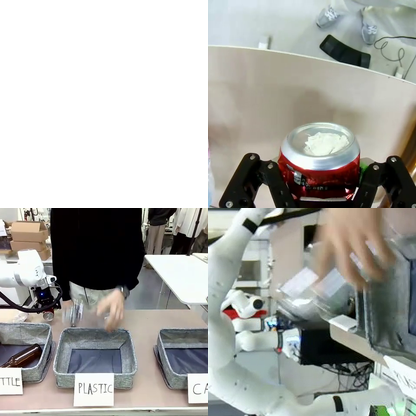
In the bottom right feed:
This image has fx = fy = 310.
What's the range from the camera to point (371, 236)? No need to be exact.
0.37 m.

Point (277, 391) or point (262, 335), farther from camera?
Point (262, 335).

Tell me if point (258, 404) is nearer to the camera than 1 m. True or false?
True.

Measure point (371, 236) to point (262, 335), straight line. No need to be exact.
1.67 m.

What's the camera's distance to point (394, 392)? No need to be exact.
0.93 m.

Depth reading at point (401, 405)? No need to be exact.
0.89 m.

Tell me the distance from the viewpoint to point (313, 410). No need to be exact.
0.88 m.

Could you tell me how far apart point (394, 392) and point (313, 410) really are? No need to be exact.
0.26 m.

